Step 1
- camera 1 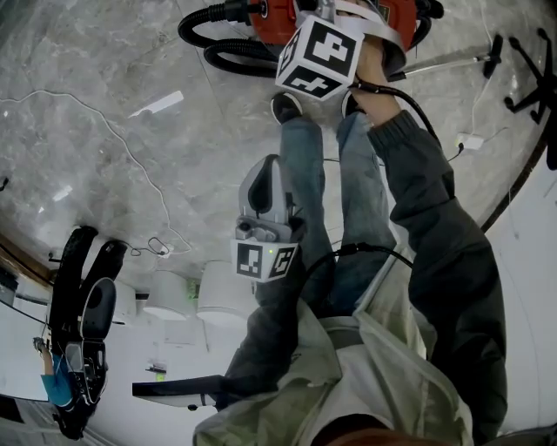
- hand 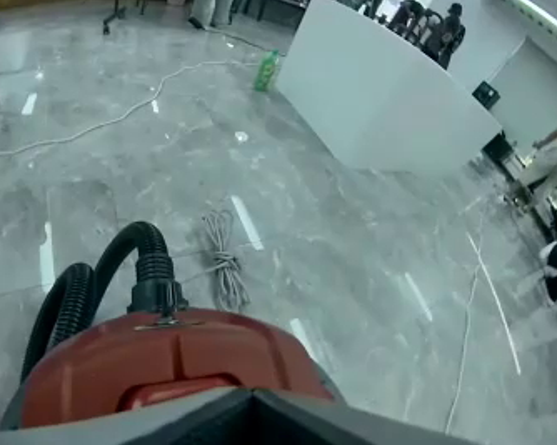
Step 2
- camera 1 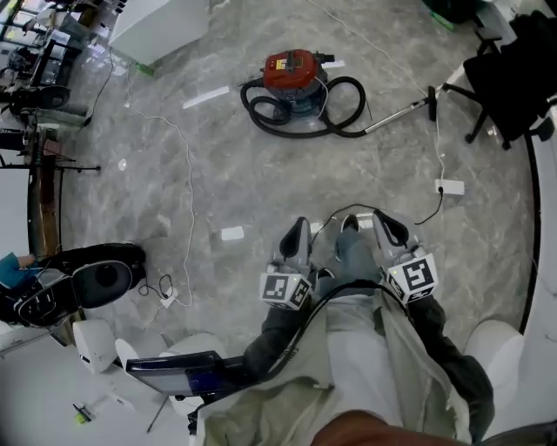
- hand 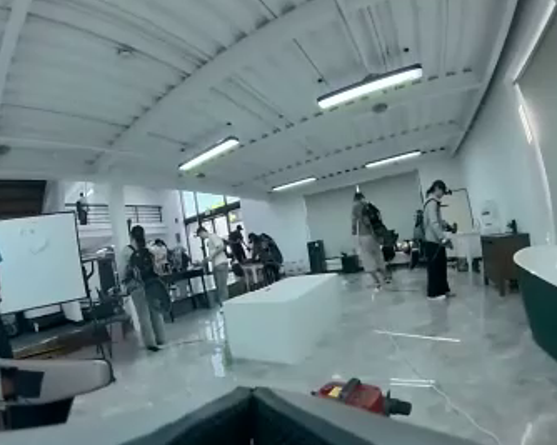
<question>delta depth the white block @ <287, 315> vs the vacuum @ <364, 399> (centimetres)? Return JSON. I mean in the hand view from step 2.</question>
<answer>{"estimate_cm": 124.0}</answer>
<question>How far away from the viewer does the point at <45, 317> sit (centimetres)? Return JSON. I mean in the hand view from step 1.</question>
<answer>{"estimate_cm": 31.1}</answer>
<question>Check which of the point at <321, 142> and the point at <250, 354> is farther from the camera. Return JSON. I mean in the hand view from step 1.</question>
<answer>{"estimate": "point at <321, 142>"}</answer>
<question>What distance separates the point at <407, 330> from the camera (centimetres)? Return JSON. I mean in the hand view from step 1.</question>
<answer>{"estimate_cm": 74.2}</answer>
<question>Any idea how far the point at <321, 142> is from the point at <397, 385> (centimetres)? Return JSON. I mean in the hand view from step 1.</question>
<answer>{"estimate_cm": 107.8}</answer>
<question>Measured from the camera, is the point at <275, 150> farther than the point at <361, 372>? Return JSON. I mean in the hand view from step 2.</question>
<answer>{"estimate": true}</answer>
